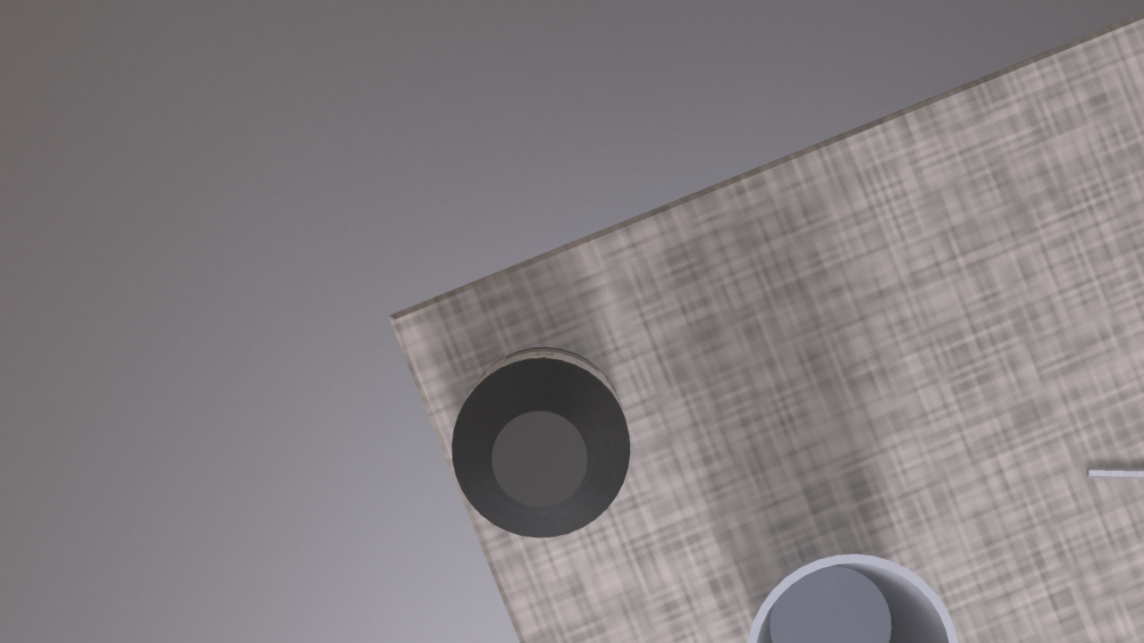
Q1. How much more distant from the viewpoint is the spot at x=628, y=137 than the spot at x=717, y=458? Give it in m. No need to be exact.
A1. 0.7 m

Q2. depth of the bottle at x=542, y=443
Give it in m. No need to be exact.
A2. 1.2 m

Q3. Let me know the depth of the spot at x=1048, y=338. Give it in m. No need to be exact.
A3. 1.4 m

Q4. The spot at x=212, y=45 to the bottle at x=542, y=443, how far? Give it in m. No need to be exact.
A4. 0.9 m

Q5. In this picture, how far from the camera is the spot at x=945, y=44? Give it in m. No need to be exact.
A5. 2.1 m

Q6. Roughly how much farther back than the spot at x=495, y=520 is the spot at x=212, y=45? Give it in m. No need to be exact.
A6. 0.8 m

